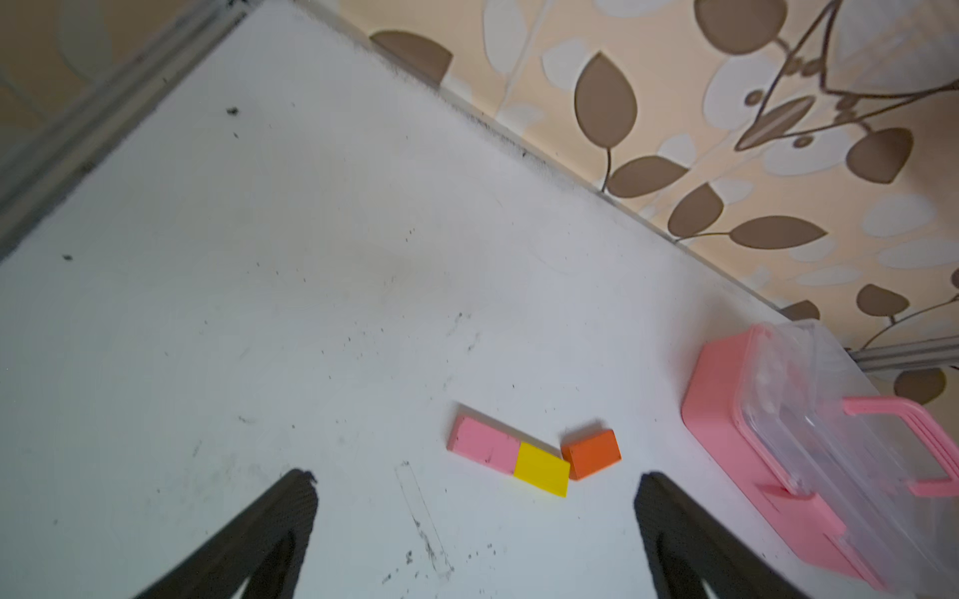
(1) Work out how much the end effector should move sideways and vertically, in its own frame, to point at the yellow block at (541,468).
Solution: 5.7 centimeters to the right, then 17.5 centimeters down
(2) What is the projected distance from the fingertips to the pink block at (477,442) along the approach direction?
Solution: 13.8 centimeters
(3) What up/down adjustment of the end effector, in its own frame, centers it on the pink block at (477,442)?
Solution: 14.2 centimeters down
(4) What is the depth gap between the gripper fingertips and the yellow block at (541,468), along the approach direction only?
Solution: 14.0 centimeters
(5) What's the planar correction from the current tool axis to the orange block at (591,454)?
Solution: 11.1 centimeters to the right, then 18.6 centimeters down
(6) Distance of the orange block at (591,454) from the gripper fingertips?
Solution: 27.1 centimeters
